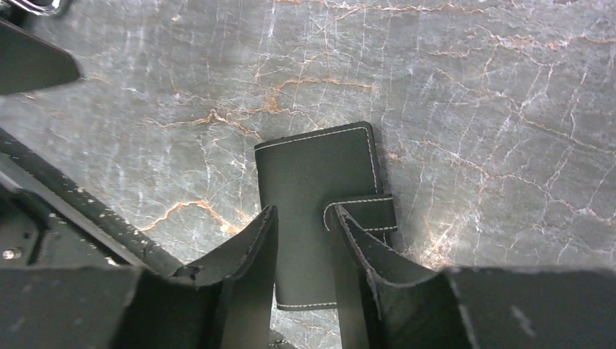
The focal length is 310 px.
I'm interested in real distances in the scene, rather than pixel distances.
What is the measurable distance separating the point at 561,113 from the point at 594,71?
2.5 centimetres

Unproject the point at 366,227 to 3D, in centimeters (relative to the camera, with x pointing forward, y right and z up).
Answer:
(17.5, 3.3, -2.9)

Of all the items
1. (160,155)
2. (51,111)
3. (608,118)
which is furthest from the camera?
(51,111)

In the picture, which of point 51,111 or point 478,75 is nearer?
point 478,75

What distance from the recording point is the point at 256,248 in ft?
0.306

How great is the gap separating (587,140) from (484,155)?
0.048 meters

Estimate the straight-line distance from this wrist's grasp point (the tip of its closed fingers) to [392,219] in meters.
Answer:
0.055

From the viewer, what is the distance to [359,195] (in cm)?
17.7

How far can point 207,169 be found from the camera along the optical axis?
0.228 m

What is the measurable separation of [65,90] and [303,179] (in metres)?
0.237

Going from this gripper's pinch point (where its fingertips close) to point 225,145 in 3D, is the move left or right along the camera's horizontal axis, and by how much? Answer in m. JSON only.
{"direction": "left", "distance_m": 0.056}

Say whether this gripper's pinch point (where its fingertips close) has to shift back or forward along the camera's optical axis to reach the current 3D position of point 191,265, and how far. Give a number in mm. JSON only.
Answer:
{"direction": "back", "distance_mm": 69}

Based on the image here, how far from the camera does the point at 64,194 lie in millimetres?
276

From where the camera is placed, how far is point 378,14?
0.625ft

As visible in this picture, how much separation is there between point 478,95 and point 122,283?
0.629 feet

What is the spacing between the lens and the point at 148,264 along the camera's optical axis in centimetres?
25.1

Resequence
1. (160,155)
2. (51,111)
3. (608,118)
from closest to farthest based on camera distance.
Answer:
(608,118), (160,155), (51,111)

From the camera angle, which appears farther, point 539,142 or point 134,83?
point 134,83

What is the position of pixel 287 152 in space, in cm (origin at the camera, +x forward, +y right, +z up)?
(19.1, -1.2, 1.4)

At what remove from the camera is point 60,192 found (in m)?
0.278

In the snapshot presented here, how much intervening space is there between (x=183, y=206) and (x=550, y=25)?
0.254 metres

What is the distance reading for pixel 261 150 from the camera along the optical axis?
0.648 ft

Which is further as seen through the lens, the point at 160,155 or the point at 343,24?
the point at 160,155

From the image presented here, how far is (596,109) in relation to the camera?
6.26 inches

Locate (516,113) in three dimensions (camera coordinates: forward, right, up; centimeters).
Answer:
(16.9, 11.4, 3.4)

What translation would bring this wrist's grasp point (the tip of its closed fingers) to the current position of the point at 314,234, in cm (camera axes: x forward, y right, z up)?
(3.7, 0.6, -1.8)
